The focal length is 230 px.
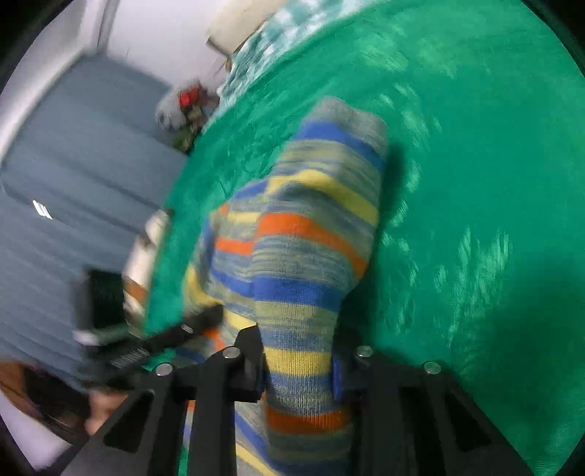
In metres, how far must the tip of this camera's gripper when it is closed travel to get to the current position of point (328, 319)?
0.049

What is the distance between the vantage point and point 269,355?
0.078m

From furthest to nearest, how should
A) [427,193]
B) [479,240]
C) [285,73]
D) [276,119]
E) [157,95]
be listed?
1. [157,95]
2. [285,73]
3. [276,119]
4. [427,193]
5. [479,240]

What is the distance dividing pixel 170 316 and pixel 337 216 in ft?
1.078

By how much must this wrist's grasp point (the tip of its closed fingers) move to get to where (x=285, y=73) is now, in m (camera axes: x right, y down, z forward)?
(-0.022, -0.400, 0.228)

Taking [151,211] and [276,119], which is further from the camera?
[151,211]

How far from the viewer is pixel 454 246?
0.071 m

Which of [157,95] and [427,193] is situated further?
[157,95]

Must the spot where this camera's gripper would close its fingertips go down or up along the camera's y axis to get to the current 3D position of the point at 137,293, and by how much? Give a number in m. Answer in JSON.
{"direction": "down", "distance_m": 0.077}

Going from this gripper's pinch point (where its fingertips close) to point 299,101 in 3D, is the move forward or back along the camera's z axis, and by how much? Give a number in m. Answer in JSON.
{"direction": "forward", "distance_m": 0.103}

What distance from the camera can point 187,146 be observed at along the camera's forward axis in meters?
1.620

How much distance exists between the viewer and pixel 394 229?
0.095 meters

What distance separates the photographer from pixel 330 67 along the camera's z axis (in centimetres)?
21.4

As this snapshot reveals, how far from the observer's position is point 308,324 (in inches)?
3.09

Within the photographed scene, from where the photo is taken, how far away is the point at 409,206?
9.2 centimetres

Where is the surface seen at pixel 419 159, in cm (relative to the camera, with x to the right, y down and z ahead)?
(6.2, -4.6, 9.4)

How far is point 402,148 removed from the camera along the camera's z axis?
0.343ft

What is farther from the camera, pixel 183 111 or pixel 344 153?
pixel 183 111

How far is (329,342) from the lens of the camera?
80 millimetres

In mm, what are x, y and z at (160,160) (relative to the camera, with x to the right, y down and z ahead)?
(-1094, -725, 1478)

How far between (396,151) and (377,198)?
0.114 ft

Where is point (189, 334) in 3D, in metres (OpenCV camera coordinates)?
(-0.093, 0.073, 0.172)

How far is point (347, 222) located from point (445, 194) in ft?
0.151

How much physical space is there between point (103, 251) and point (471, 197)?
6.281 feet

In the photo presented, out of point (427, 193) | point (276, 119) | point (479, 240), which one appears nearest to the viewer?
point (479, 240)

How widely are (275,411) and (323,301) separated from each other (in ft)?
0.159

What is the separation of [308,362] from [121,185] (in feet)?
6.201
